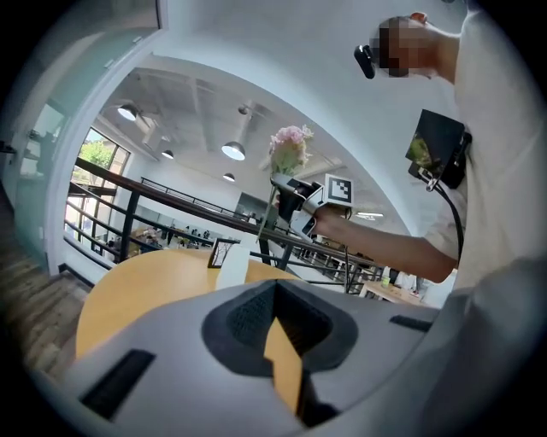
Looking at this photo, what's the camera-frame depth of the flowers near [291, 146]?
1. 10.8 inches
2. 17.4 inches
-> 1
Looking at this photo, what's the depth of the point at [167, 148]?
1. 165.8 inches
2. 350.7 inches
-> 1
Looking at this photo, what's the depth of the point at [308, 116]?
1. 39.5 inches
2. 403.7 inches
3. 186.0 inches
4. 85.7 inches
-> 1
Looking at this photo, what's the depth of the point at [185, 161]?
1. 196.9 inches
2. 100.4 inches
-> 1
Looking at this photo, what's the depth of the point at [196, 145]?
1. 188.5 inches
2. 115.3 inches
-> 1
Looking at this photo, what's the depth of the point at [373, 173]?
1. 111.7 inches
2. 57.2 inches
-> 2
